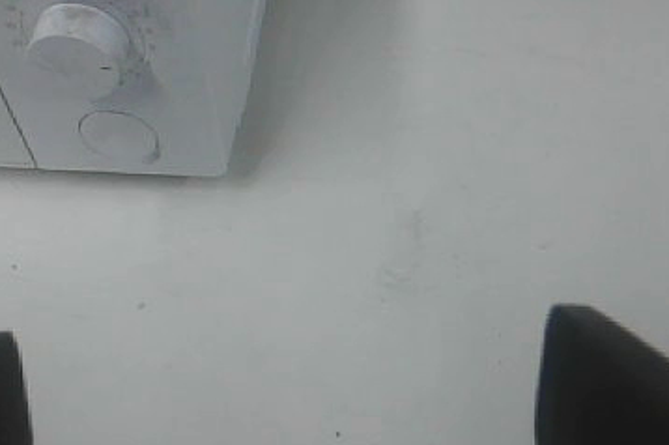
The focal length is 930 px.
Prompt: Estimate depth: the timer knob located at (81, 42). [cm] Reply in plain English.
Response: Along the camera's viewing axis, the timer knob located at (81, 42) is 35.1 centimetres out.

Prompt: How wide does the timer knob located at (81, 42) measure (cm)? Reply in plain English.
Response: In reality, the timer knob located at (81, 42) is 3.8 centimetres wide.

